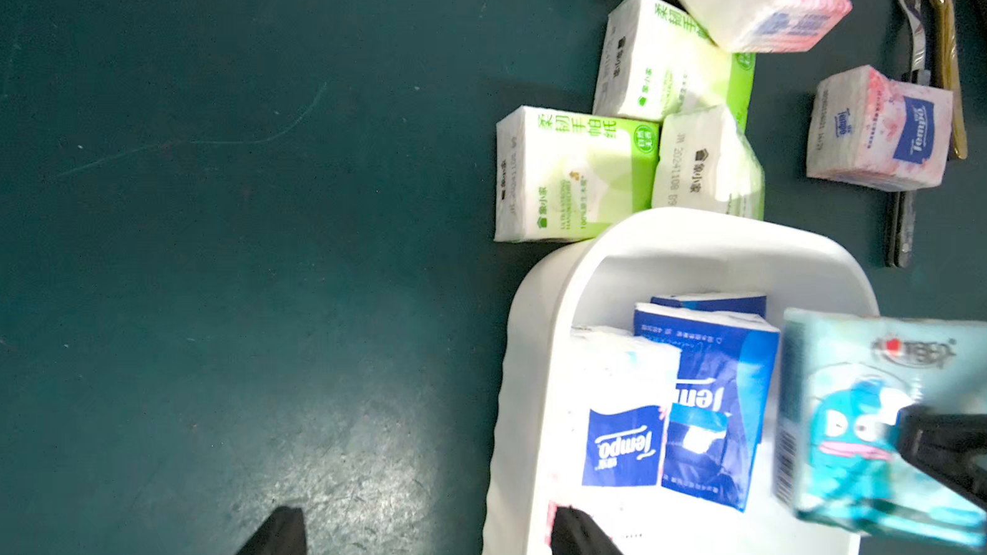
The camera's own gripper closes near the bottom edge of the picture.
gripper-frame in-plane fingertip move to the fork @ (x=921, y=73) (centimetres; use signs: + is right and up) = (+30.3, +8.8)
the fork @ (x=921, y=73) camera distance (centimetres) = 25.9
